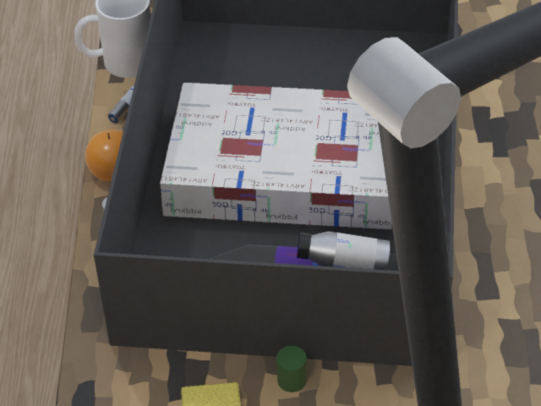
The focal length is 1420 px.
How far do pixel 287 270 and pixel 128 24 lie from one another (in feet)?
1.793

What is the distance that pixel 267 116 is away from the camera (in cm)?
188.5

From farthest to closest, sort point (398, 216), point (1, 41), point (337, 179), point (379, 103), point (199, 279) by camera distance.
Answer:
point (1, 41)
point (337, 179)
point (199, 279)
point (398, 216)
point (379, 103)

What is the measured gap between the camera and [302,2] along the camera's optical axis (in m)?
2.063

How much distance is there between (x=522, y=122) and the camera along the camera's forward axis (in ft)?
6.421

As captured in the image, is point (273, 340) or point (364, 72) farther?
point (273, 340)

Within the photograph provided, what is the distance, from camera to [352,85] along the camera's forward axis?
1.004 meters

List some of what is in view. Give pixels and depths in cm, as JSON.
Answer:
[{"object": "box", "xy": [275, 157], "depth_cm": 182.7}, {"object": "cylinder", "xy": [292, 369], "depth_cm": 163.4}]

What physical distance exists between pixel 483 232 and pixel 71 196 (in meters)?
1.096

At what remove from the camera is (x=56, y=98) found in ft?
9.473

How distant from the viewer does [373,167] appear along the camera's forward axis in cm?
181.1

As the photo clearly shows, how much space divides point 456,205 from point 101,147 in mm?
470

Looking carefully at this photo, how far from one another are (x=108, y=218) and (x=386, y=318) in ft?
1.115

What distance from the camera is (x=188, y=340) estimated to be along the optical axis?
1694 millimetres

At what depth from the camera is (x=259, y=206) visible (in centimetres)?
180.7

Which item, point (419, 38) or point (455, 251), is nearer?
point (455, 251)

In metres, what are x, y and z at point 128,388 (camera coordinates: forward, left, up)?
(1.676, 0.168, -0.218)

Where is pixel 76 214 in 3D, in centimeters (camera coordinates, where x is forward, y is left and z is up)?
(267.4, 36.5, -2.1)
